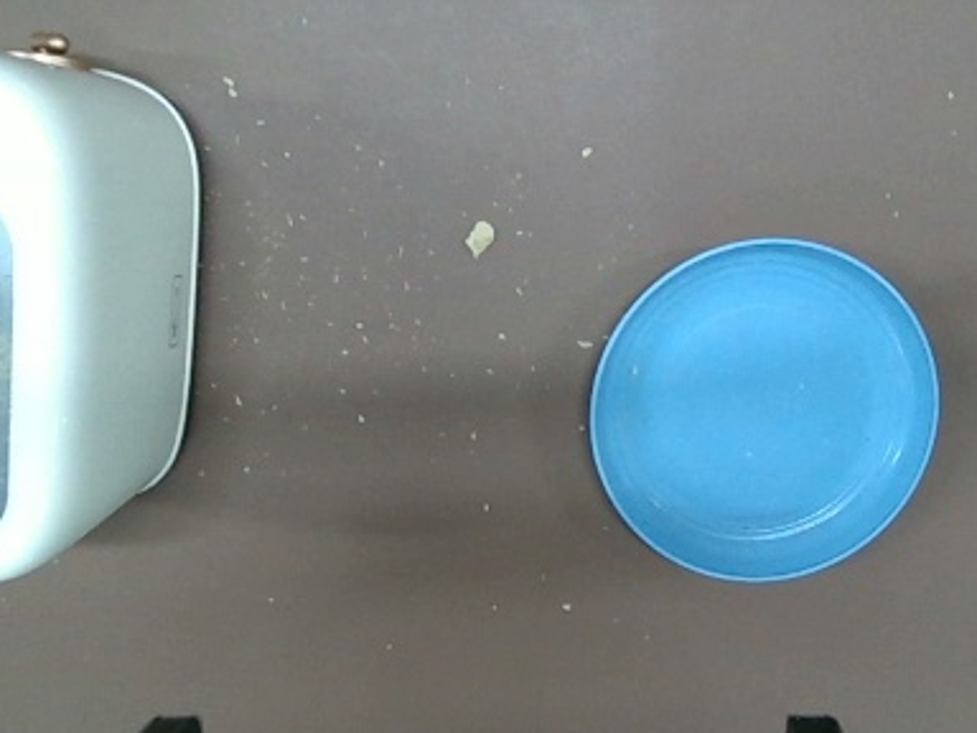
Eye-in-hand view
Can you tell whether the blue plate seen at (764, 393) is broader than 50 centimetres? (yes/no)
No
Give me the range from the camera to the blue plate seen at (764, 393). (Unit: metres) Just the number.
0.571
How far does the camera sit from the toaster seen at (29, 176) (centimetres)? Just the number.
38.0
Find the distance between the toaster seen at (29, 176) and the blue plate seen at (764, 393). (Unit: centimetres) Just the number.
38.7
